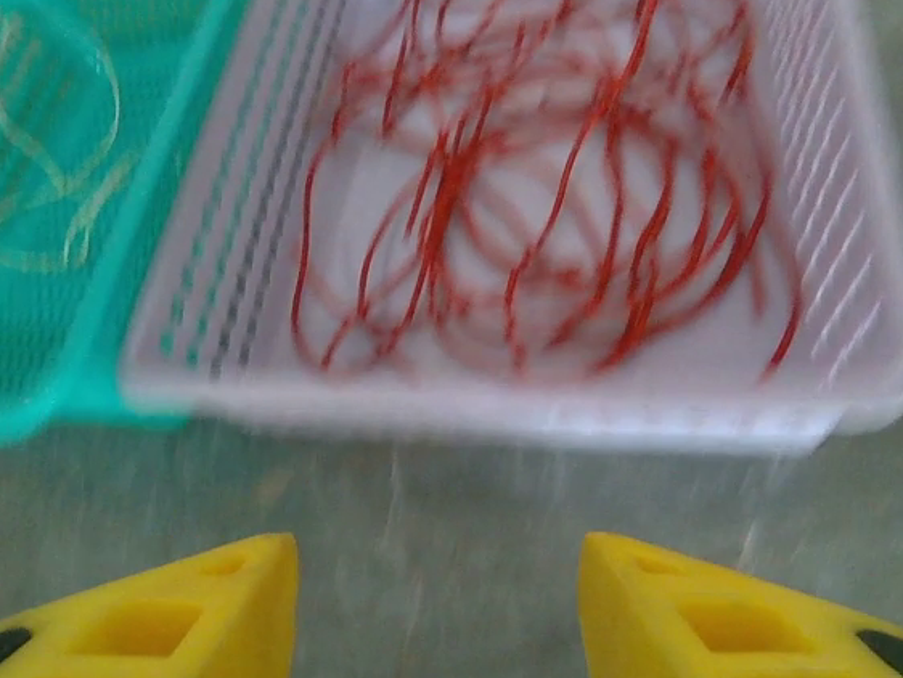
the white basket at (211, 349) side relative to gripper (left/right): left
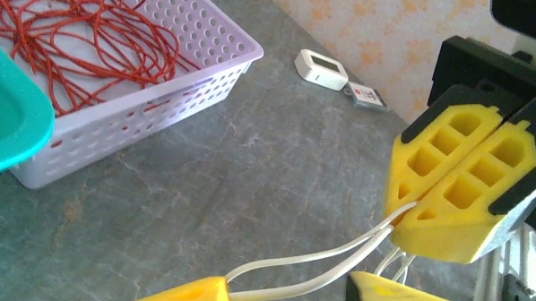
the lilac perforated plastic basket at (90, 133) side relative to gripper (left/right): left
